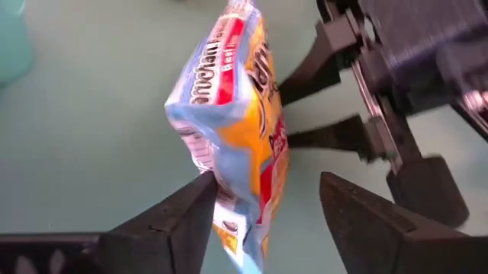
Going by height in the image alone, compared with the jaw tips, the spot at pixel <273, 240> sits lower.
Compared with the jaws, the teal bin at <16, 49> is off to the left.
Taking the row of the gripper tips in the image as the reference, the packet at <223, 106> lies above it.
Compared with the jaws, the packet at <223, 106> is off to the left.
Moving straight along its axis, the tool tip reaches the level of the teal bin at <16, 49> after 5.1 cm.
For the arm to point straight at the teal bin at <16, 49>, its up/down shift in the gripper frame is 5.6 cm up.
